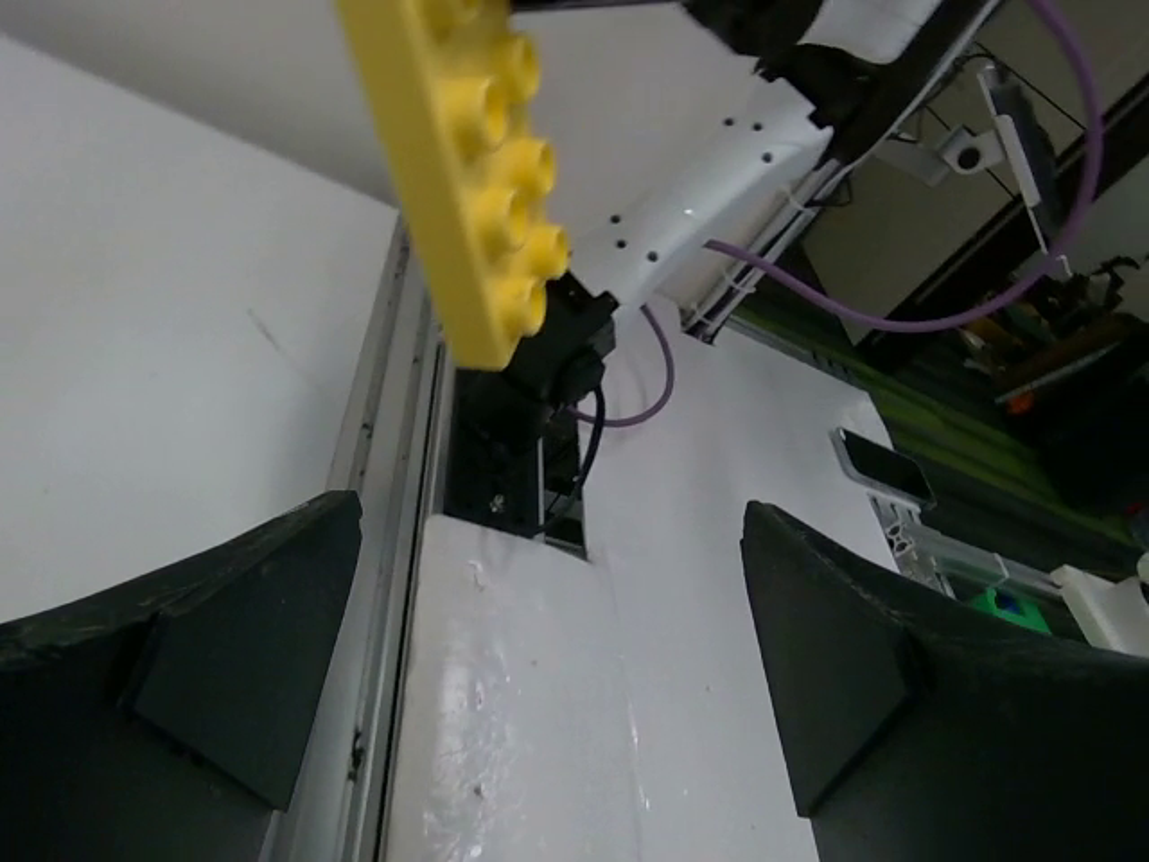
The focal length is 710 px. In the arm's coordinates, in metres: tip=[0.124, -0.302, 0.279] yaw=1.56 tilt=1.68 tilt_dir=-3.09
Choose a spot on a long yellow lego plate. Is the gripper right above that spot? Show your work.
Long yellow lego plate: pixel (449, 76)
Spot straight below the gripper: (271, 857)
Gap right in the picture ≈ -0.050 m, ignoring height (the point only appears right of the landing spot because of the viewpoint)
Gap up in the picture ≈ 0.000 m
Picture right, in the arm's axes = (cos(yaw), sin(yaw)) = (cos(1.56), sin(1.56)) = (0.011, 1.000)
Picture up, in the arm's axes = (-sin(yaw), cos(yaw)) = (-1.000, 0.011)
Move = gap right × picture right + gap up × picture up = -0.050 × (0.011, 1.000) + 0.000 × (-1.000, 0.011) = (-0.001, -0.050) m
Target = tip + move = (0.124, -0.302) + (-0.001, -0.050) = (0.123, -0.352) m
Length of the move = √((-0.001)² + (-0.050)²) = 0.050 m
Lined up (within 0.02 m)? 0.050 ≥ 0.02, so no
